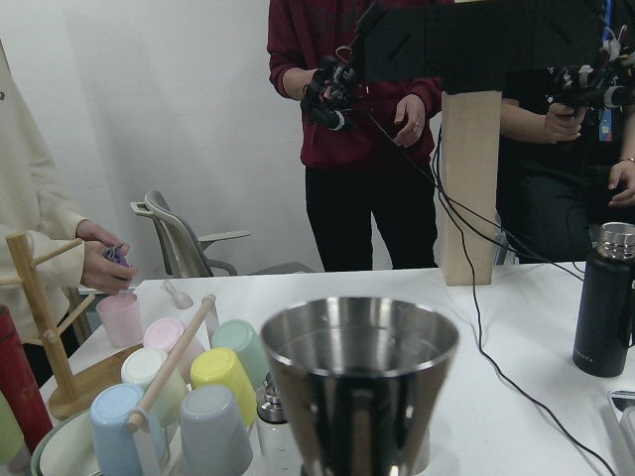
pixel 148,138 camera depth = 221 cm
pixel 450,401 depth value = 67 cm
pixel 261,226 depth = 234 cm
